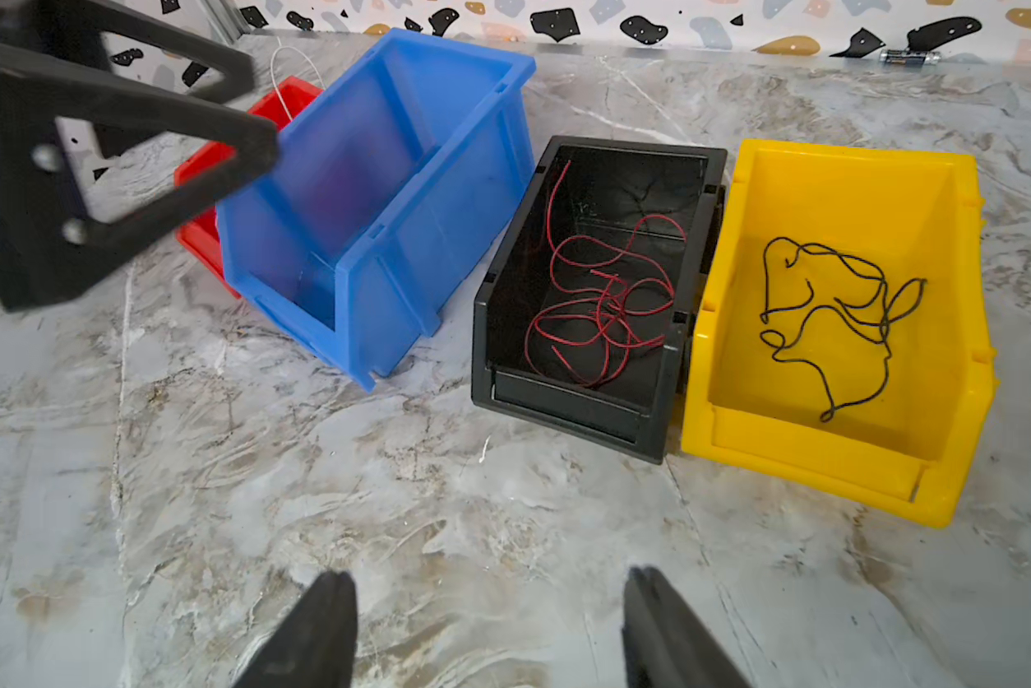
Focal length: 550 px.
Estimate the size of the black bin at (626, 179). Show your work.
Real span ≈ 18.3 cm
Edge pixels: (557, 428), (627, 142)
Apparent span = √((627 − 557)² + (428 − 142)²) = 294 px
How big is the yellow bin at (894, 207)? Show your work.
Real span ≈ 18.5 cm
Edge pixels: (813, 486), (896, 150)
Apparent span = √((896 − 813)² + (486 − 150)²) = 346 px
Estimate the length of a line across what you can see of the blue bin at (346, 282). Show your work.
Real span ≈ 25.3 cm
Edge pixels: (279, 325), (506, 52)
Apparent span = √((506 − 279)² + (325 − 52)²) = 355 px
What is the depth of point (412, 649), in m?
0.31
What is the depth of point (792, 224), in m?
0.37
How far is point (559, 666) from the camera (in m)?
0.29
